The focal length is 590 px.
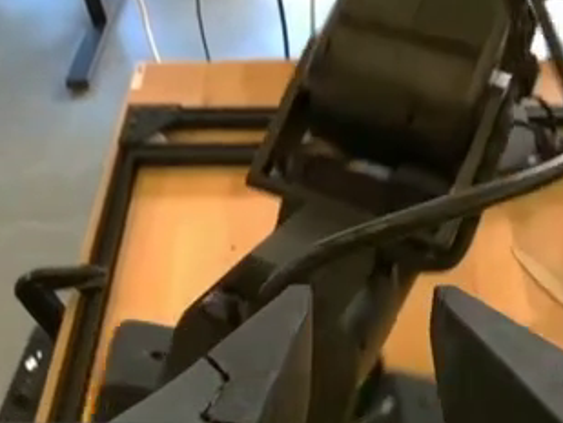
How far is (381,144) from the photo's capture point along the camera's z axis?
8.40 inches

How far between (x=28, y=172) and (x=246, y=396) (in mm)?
1897

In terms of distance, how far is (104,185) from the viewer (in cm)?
61.0

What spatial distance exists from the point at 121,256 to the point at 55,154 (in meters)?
1.387

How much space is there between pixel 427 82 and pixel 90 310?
42.0cm

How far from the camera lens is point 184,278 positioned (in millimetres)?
559

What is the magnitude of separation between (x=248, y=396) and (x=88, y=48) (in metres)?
2.201

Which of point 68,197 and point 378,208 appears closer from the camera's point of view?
point 378,208

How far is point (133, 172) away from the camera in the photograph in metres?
0.634

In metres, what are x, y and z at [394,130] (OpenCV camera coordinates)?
(0.040, -0.029, 0.208)

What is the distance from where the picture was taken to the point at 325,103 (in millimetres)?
216

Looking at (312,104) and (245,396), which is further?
(312,104)

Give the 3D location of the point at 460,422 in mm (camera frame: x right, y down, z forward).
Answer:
(27, 32, 88)

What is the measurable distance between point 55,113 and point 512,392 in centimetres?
205.7

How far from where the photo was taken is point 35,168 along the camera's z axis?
1.805 m

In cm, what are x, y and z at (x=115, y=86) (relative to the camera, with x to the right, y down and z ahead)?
(-55.7, -42.1, 201.9)

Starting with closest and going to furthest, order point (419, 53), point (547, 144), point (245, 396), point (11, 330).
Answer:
point (245, 396) < point (419, 53) < point (547, 144) < point (11, 330)

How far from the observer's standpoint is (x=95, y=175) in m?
1.773

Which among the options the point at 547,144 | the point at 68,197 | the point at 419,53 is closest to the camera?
the point at 419,53

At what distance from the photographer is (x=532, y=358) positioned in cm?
7.3

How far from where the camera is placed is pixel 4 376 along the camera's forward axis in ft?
4.593

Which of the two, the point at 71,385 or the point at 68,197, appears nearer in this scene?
the point at 71,385

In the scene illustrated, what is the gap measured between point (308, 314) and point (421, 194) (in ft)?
0.402
